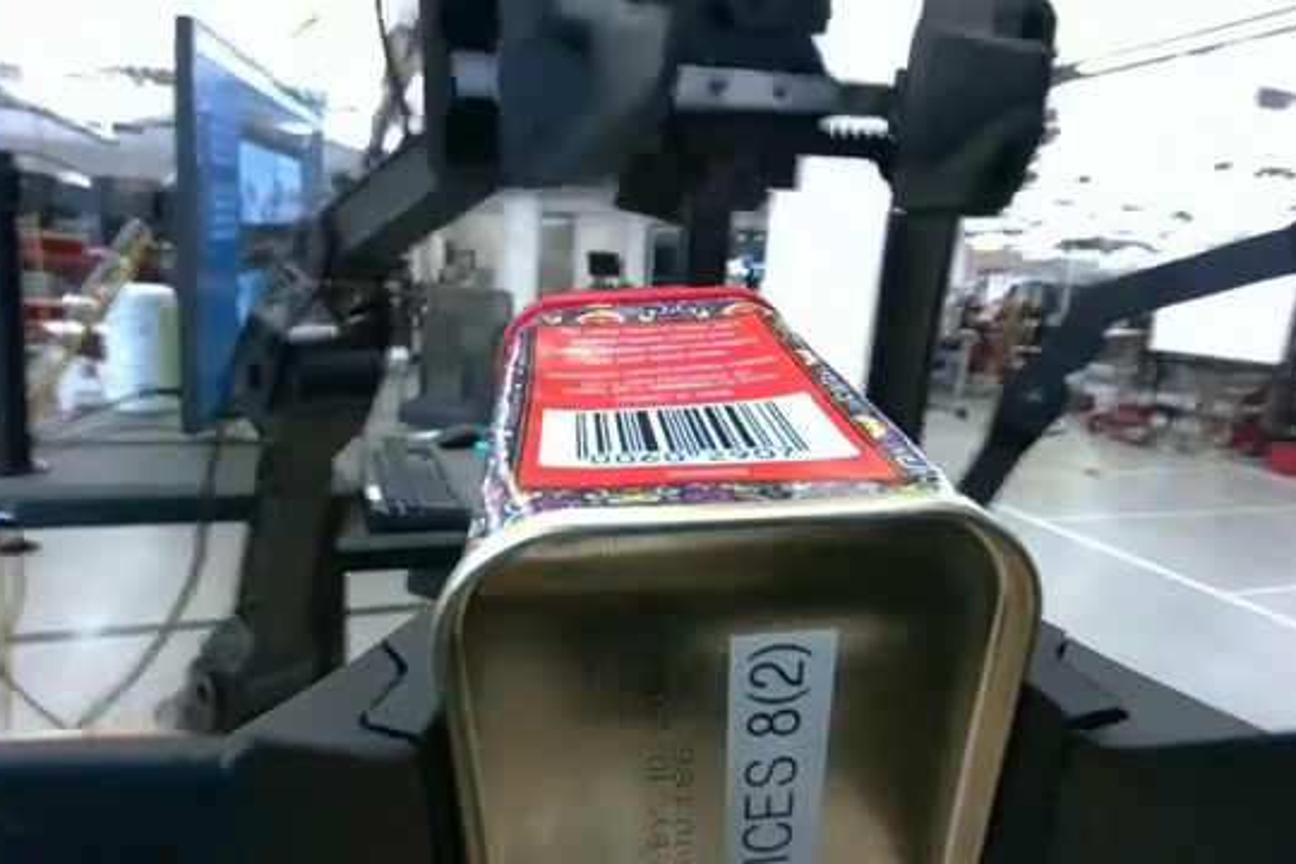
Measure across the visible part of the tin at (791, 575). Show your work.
Actual size ≈ 4.5 cm
Opposite edges: (454, 575), (1035, 575)
Apparent size = 1035 - 454 = 581 px
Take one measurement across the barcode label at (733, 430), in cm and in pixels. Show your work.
Actual size ≈ 2.8 cm
Opposite edges: (542, 441), (837, 425)
Apparent size = √((837 - 542)² + (441 - 425)²) = 295 px
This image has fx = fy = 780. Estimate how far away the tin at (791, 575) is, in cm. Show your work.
Depth = focal length × actual size / apparent size = 780 × 4.5 / 581 = 6.0 cm
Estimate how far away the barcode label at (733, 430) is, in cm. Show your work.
Depth = focal length × actual size / apparent size = 780 × 2.8 / 295 = 7.4 cm
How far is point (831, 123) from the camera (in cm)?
23.3
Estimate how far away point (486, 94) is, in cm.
20.9
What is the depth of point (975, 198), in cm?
22.6
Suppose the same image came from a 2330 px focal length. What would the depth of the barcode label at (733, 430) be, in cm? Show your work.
Depth = focal length × actual size / apparent size = 2330 × 2.8 / 295 = 22.1 cm
